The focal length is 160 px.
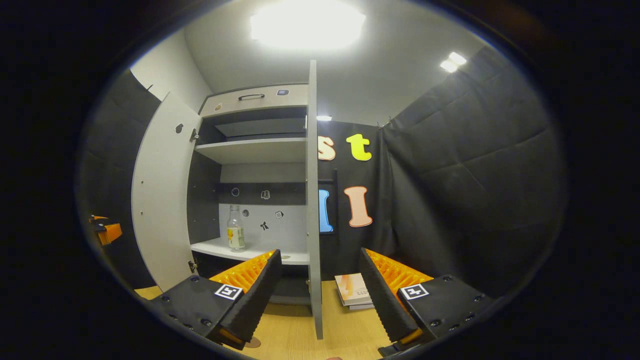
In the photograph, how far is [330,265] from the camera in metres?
0.920

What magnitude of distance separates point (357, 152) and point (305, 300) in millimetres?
1164

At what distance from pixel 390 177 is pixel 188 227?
1320 mm

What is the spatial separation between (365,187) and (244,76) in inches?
97.94

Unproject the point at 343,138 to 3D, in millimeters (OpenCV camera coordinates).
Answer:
(191, -412, 1243)

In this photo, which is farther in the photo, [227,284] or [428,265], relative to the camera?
[428,265]

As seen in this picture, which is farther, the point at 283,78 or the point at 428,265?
the point at 283,78

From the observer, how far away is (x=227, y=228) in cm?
49.4

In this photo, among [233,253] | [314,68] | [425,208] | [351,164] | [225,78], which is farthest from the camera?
[225,78]

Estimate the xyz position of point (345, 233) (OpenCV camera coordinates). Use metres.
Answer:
(0.171, 0.377, 0.990)

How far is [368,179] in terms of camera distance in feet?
3.770

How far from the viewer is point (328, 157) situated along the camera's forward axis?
112.9 centimetres

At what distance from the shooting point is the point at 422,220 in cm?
81.6

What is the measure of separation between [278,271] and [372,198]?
3.472 feet

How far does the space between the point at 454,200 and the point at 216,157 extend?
1237 millimetres

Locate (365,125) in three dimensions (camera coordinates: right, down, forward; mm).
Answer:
(430, -611, 1356)

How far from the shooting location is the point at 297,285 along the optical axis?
0.583m

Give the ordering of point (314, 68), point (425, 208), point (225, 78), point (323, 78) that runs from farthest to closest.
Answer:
point (225, 78) > point (323, 78) > point (425, 208) > point (314, 68)

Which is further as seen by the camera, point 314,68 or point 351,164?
point 351,164

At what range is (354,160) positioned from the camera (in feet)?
3.894

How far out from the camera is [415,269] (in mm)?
747

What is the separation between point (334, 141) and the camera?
3.980ft

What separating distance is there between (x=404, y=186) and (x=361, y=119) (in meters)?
0.944
